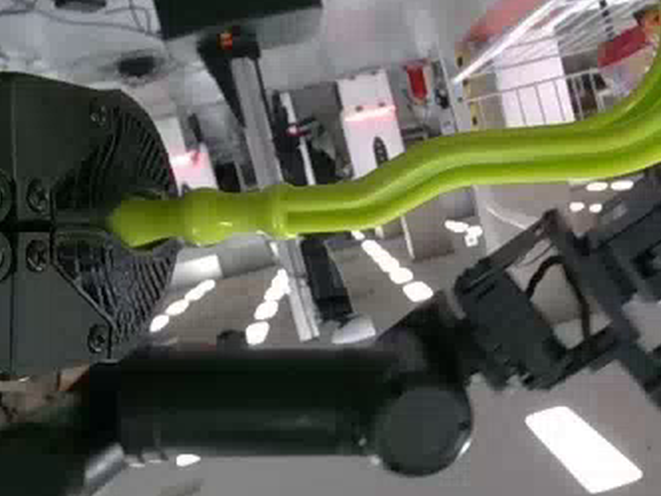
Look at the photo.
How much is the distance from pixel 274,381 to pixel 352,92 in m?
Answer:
6.84 metres
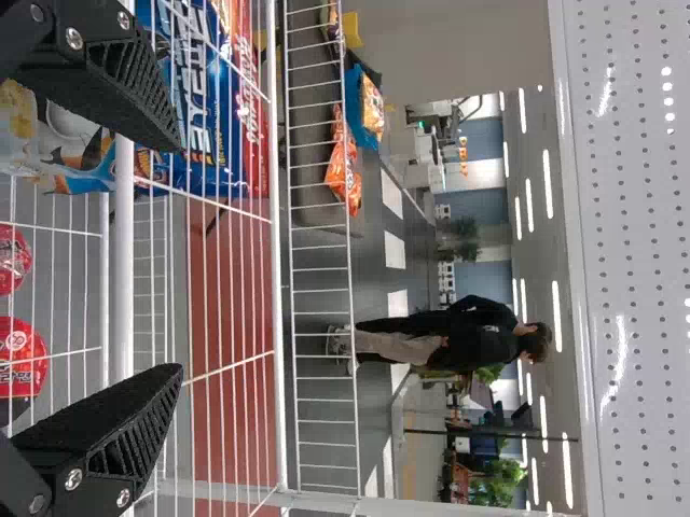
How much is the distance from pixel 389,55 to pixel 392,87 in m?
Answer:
0.26 metres
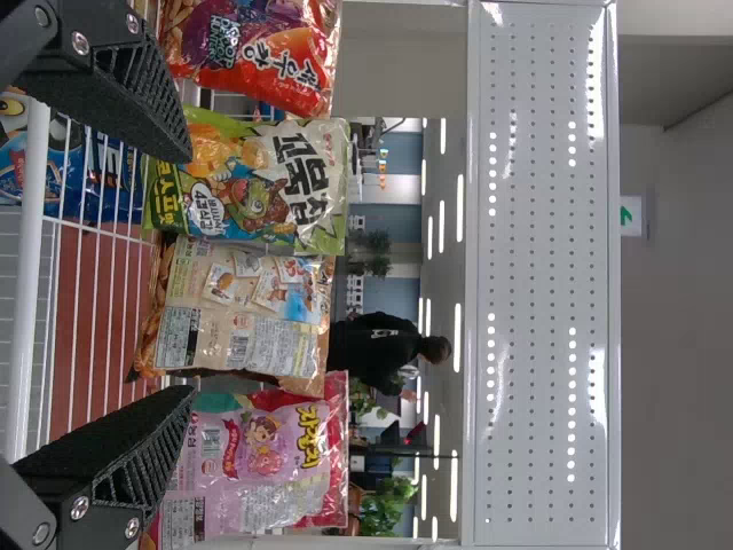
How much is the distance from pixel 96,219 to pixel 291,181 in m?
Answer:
0.21 metres
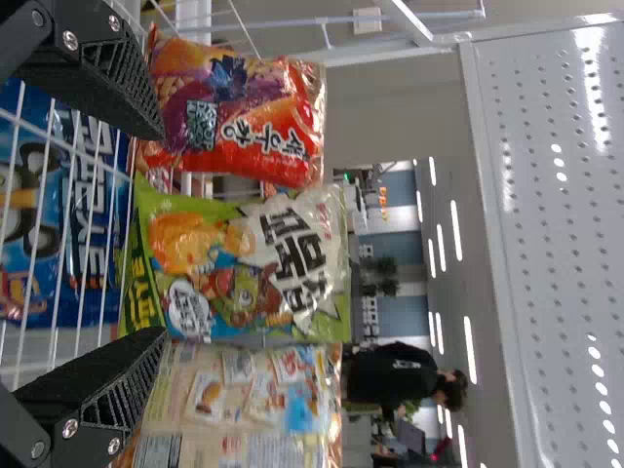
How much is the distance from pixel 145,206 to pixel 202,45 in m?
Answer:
0.19 metres
